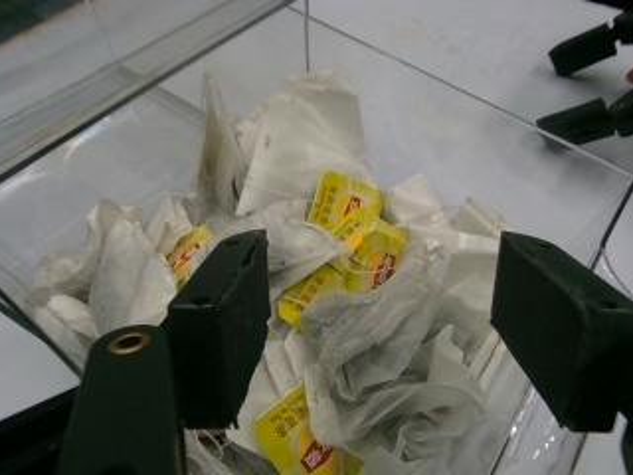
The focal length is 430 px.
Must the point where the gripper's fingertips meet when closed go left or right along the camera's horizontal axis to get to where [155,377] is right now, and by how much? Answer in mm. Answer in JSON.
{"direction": "left", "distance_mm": 38}

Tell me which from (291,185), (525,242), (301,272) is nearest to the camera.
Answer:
(525,242)

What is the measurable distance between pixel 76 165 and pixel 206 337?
0.246 metres

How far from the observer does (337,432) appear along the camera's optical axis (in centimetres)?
12.4

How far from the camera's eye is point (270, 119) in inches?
6.83

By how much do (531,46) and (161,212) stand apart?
12.81 inches

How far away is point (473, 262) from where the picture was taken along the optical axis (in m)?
0.141

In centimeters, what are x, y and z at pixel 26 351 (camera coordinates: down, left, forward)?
(5.2, 13.3, 20.4)

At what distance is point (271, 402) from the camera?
13.6 centimetres

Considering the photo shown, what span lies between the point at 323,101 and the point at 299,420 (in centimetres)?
12.5

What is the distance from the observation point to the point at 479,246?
0.461 feet

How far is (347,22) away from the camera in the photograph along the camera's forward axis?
0.364m

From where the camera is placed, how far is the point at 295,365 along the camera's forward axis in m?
0.142

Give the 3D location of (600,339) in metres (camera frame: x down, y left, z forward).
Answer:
(0.016, -0.046, 0.066)

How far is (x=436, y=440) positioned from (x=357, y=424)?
0.026 metres

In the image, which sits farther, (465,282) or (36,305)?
(36,305)

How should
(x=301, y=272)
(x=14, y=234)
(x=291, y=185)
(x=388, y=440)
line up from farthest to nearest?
(x=14, y=234) → (x=291, y=185) → (x=301, y=272) → (x=388, y=440)

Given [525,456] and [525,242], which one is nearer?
[525,242]

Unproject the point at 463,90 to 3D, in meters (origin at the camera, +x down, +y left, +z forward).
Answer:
(-0.109, -0.109, 0.312)

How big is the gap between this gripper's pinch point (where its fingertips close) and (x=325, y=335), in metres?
0.038

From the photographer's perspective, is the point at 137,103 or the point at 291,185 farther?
the point at 137,103

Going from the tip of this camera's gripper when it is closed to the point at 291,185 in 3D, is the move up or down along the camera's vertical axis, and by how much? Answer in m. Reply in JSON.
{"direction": "up", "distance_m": 0.029}

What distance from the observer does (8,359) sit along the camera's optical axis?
20.1 cm

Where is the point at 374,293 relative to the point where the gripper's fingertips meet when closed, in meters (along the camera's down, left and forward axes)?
(0.010, -0.002, 0.019)

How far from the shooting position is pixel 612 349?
66 mm

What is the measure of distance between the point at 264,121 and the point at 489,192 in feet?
0.490

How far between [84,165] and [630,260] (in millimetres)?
321
